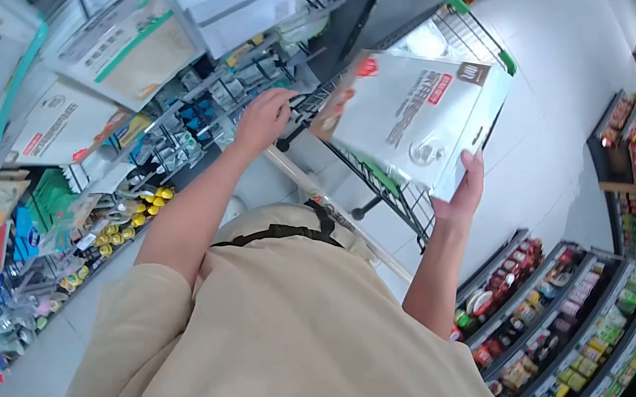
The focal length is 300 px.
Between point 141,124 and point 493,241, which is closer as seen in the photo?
point 141,124

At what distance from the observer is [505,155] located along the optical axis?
169.4 centimetres

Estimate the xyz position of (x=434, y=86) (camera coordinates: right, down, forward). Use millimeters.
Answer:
(161, -154, 376)

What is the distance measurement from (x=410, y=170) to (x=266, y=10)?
0.354 metres

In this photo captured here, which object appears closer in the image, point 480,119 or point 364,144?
point 480,119

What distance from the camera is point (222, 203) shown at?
43.5 centimetres

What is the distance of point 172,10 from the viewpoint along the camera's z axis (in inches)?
13.25

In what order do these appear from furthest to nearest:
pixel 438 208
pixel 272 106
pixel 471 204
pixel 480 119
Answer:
pixel 272 106 > pixel 438 208 > pixel 471 204 > pixel 480 119

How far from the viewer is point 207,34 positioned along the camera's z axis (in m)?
0.411

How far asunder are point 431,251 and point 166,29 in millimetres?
540

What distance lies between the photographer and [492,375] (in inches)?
40.68

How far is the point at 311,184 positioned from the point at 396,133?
0.266 m

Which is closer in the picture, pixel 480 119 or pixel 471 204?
pixel 480 119

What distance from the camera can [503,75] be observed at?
0.327 meters

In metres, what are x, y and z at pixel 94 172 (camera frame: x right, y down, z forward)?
(-0.570, -0.064, 0.614)

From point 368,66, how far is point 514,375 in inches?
54.54

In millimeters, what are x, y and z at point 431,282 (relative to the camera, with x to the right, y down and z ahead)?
(173, 128, 423)

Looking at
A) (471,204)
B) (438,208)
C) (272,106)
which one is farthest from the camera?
(272,106)

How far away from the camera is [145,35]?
34.1 cm

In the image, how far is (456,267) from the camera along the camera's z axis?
417 mm

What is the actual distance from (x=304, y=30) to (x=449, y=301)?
745 millimetres

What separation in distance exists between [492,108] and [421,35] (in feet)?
2.584

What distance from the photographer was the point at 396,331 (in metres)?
0.276
